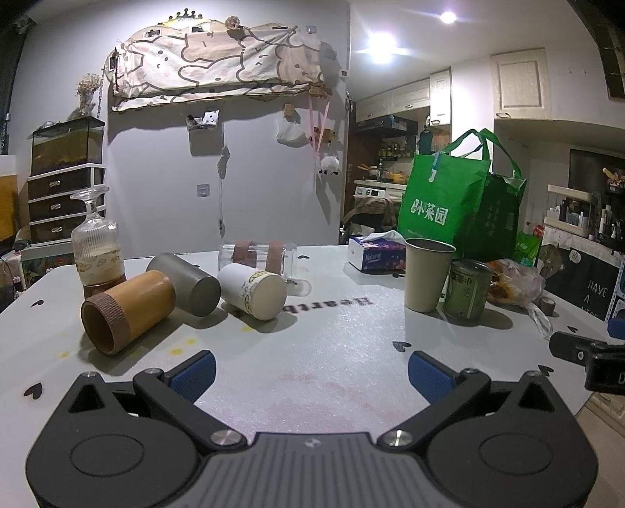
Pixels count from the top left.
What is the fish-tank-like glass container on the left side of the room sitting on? It is sitting on top of a white-framed unit with dark drawers.
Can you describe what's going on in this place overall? A black gripper is pointed at a white table scattered with containers, a cup, a tissue box and a shopping bag. Behind it is a room with grey-white walls, a draped patterned cloth high up, and a kitchen area with pale cabinets on the right.
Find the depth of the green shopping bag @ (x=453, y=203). 54 cm.
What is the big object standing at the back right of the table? It is a green shopping bag with white writing on it.
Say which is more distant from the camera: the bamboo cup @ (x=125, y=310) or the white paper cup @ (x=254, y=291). The white paper cup.
